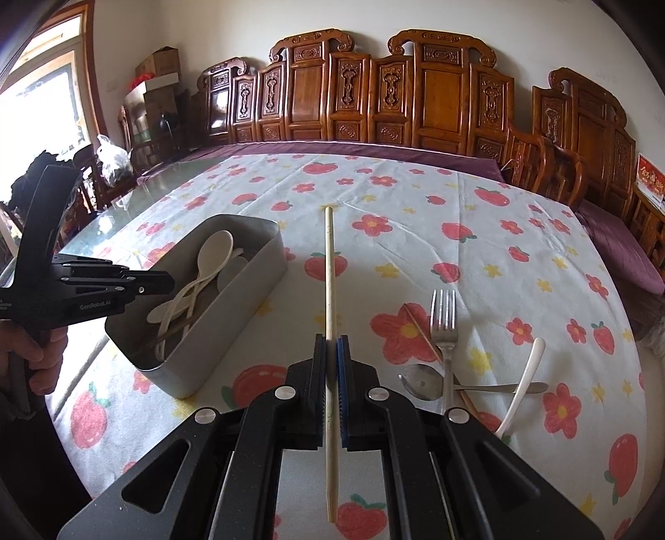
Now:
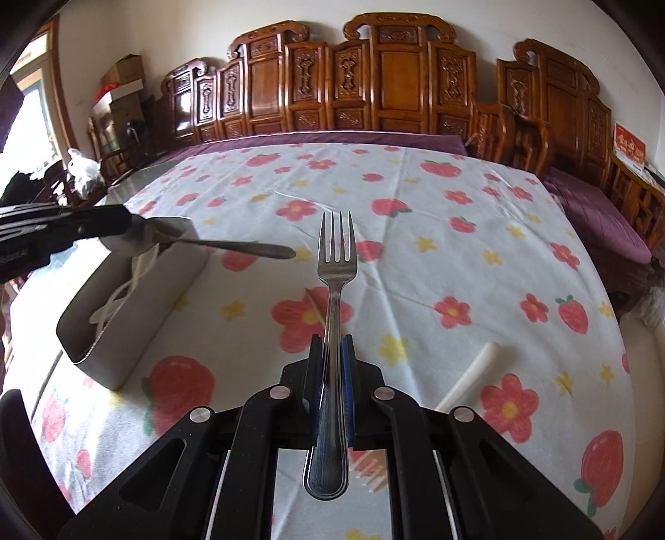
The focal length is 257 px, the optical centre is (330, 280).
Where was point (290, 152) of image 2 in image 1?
[347, 163]
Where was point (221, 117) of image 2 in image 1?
[259, 119]
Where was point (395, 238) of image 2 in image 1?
[468, 263]
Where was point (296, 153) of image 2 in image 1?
[354, 166]
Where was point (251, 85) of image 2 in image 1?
[292, 90]
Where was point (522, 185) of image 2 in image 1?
[560, 218]
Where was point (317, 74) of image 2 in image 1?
[360, 86]
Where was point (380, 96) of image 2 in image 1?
[421, 114]
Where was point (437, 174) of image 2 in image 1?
[490, 202]
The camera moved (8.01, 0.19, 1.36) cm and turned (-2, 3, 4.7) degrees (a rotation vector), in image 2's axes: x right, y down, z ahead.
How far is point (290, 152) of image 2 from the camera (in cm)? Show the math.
In image 1: (347, 163)
Lens distortion: too large to triangulate
Depth by eye ≈ 53.9 cm
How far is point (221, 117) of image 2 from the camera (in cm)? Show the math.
In image 1: (259, 119)
Lens distortion: too large to triangulate
Depth by eye ≈ 121.9 cm
